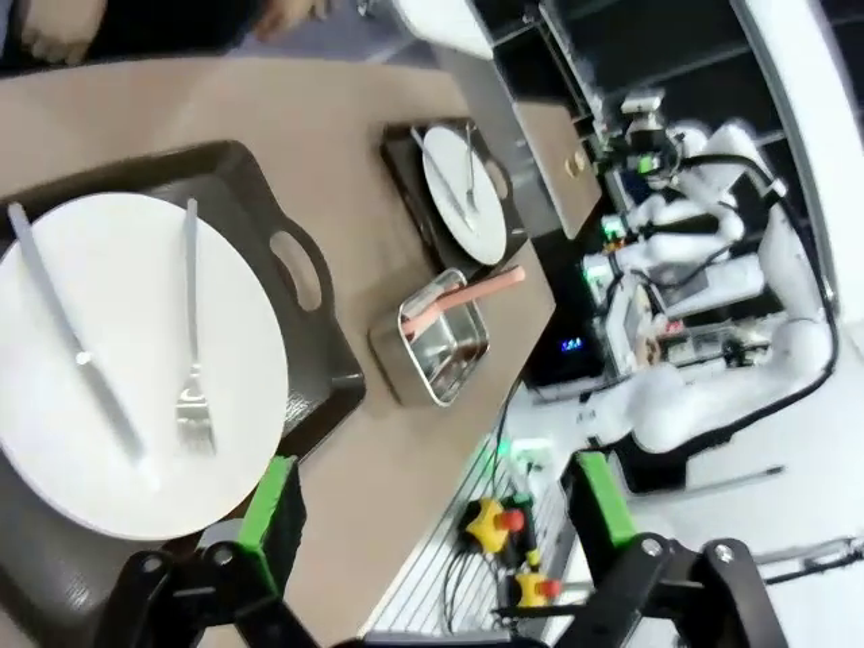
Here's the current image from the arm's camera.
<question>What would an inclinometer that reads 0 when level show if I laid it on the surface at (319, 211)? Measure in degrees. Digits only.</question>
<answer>0</answer>
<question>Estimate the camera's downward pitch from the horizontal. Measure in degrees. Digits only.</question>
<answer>32</answer>
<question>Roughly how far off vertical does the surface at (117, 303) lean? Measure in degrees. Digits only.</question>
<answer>87</answer>
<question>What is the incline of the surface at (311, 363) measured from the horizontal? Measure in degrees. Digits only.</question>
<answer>2</answer>
